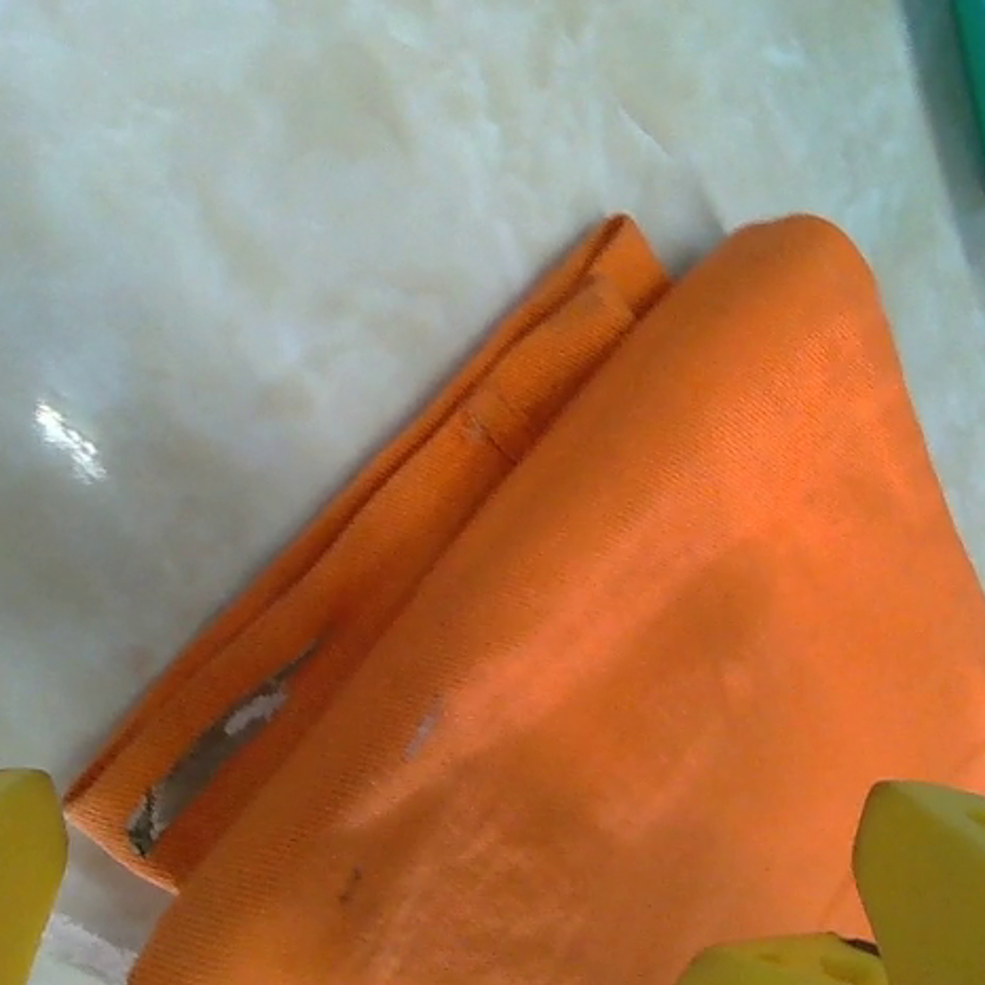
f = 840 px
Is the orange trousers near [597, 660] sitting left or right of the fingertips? Pretty sure it's right.
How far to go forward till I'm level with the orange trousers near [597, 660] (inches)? Approx. 4.0 inches.
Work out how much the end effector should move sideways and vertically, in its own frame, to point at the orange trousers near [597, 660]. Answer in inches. The gripper should go 1.3 inches to the right and 2.0 inches down.
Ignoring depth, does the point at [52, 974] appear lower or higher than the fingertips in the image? The point at [52, 974] is lower in the image.
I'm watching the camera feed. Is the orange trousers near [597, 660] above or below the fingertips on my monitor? In the picture, the orange trousers near [597, 660] is above the fingertips.
